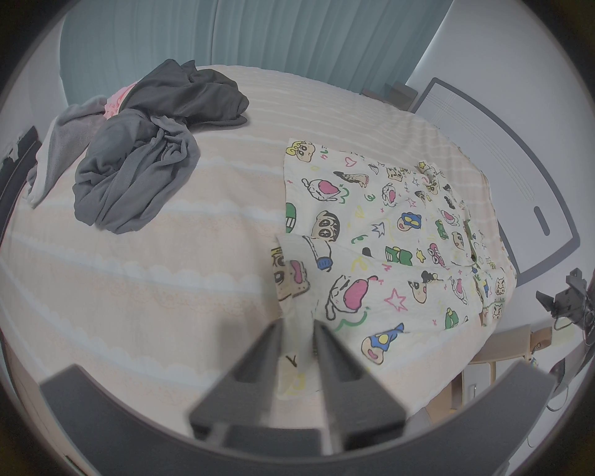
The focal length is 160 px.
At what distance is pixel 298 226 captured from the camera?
0.167 m

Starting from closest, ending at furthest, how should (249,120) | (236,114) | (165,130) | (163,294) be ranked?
(163,294) → (165,130) → (236,114) → (249,120)

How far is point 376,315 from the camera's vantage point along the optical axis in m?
0.112

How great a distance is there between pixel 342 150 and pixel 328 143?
32mm

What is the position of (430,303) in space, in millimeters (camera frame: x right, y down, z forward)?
(144, 70, 135)

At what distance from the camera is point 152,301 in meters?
0.101

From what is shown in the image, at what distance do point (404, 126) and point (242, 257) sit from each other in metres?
0.920

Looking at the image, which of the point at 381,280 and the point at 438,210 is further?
the point at 438,210

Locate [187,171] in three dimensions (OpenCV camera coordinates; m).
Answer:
(-0.139, -0.085, 0.173)

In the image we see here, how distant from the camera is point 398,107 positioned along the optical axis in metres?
1.012

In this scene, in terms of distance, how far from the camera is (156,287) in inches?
4.22

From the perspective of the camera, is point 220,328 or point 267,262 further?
point 267,262

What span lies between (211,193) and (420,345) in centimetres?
29.6

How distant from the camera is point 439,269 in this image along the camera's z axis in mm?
169

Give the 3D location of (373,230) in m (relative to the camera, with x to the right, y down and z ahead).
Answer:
(0.093, -0.009, 0.183)

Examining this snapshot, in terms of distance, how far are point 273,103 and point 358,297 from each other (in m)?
0.482

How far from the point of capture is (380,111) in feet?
2.187

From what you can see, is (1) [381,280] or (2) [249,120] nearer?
(1) [381,280]

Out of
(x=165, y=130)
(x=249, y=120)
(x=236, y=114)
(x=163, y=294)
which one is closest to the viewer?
(x=163, y=294)

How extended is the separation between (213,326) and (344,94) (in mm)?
1095

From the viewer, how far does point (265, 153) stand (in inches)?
8.80

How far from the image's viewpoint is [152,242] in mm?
124

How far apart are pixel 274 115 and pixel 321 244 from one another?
34.2 centimetres
